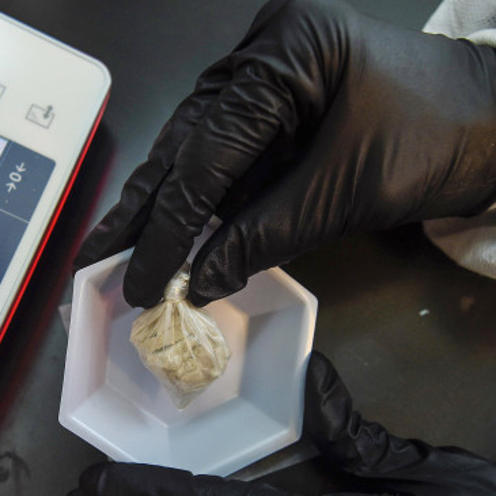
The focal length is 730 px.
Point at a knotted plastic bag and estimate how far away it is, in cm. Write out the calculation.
Location: (180, 343)
Edge pixels: (169, 281), (195, 397)
Apparent size = sqrt((195 - 169)**2 + (397 - 281)**2) = 119 px
Actual size ~ 3.9 cm
Depth = focal length * actual size / apparent size = 730 * 3.9 / 119 = 23.9 cm
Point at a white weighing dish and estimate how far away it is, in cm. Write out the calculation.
Location: (215, 412)
Edge pixels: (65, 379), (302, 374)
Apparent size = sqrt((302 - 65)**2 + (379 - 374)**2) = 237 px
Actual size ~ 8.2 cm
Depth = focal length * actual size / apparent size = 730 * 8.2 / 237 = 25.3 cm
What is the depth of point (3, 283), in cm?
24.5
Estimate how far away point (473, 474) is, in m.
0.246
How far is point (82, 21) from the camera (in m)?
0.286
